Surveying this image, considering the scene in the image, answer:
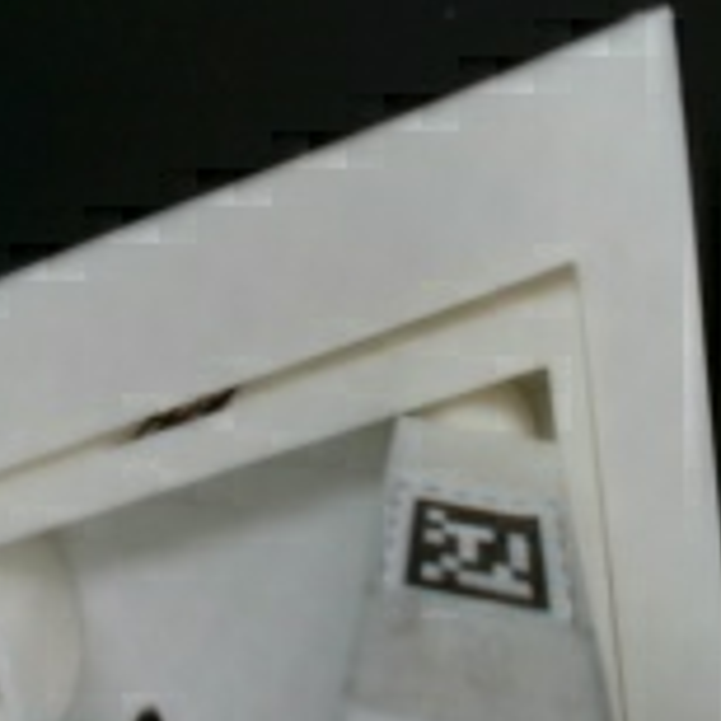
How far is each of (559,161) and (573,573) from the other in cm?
4.5

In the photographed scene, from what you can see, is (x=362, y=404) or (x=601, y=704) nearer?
(x=601, y=704)

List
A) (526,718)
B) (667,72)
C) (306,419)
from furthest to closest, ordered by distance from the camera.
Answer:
(306,419), (667,72), (526,718)

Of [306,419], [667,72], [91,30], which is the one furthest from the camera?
[91,30]

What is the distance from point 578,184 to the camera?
12.8 centimetres

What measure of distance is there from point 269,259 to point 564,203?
0.179ft

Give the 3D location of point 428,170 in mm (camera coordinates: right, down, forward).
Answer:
(12, -19, 133)

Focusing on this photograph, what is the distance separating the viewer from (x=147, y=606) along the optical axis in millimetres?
184

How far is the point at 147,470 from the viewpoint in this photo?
150mm

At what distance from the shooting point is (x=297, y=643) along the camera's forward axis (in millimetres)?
178

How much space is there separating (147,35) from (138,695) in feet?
0.292

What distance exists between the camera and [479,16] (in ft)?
0.502

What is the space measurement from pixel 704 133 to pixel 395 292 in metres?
0.068

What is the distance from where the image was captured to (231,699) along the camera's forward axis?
0.601 ft

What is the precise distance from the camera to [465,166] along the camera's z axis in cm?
13.2

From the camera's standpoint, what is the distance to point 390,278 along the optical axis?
137 millimetres

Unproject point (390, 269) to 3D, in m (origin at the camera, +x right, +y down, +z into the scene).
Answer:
(0.006, -0.009, 0.136)

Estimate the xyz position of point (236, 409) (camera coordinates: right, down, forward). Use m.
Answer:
(-0.024, 0.005, 0.146)

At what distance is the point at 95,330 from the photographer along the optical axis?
0.487ft

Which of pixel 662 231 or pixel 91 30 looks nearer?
pixel 662 231

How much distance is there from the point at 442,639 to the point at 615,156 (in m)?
0.063

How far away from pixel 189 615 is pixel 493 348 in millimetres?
88

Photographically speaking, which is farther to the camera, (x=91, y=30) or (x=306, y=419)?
(x=91, y=30)
